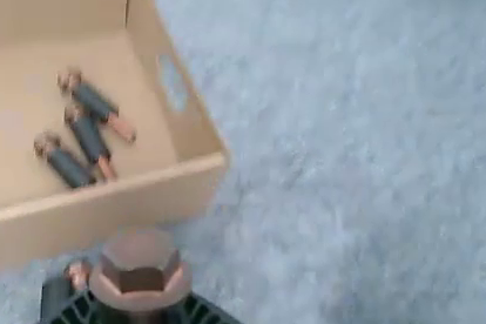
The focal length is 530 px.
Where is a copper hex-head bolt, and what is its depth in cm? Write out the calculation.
Location: (101, 108)
Edges: (62, 74), (134, 141)
Size in pixels = sqrt((134 - 62)**2 + (141 - 74)**2) = 98 px
Real size ~ 7.5 cm
Depth = focal length * real size / size in pixels = 530 * 7.5 / 98 = 40.6 cm
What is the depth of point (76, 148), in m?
0.388
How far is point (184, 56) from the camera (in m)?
0.449
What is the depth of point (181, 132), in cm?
38.6
